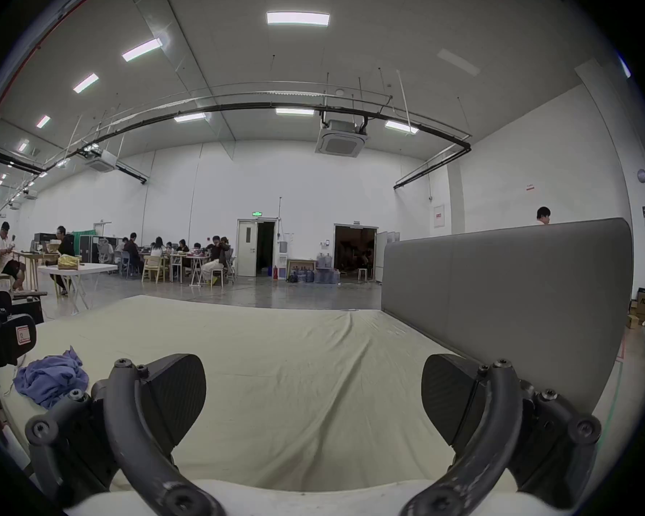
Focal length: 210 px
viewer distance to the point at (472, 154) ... 5.909 meters
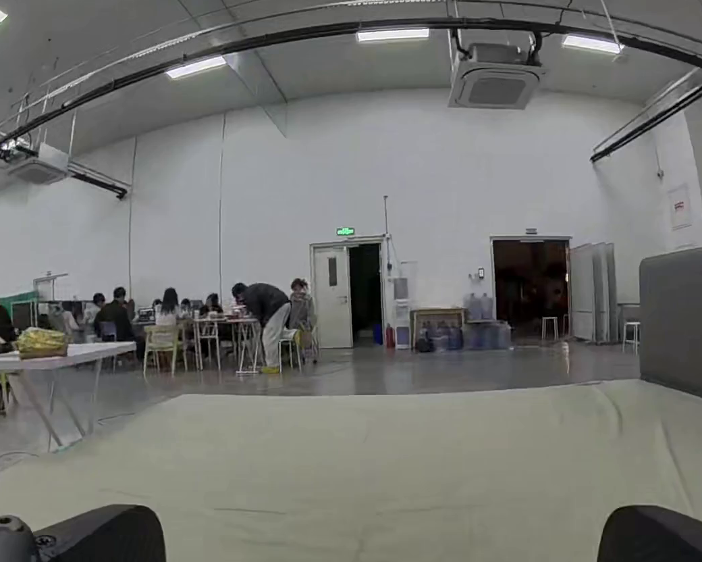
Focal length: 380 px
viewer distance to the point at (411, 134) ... 7.455 meters
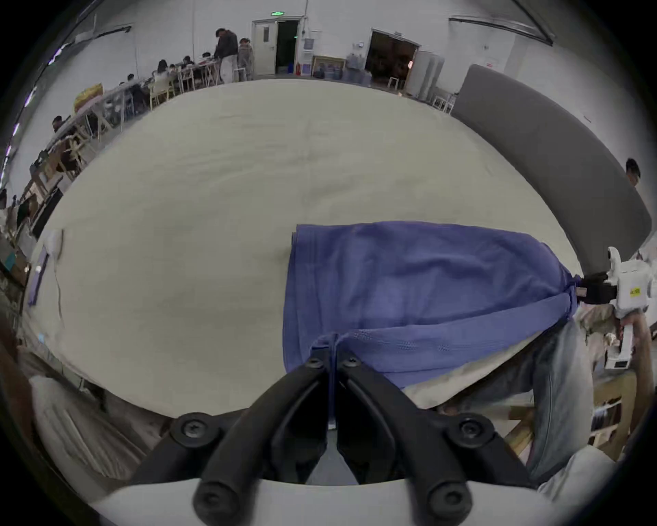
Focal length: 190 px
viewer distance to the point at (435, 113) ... 0.789 meters
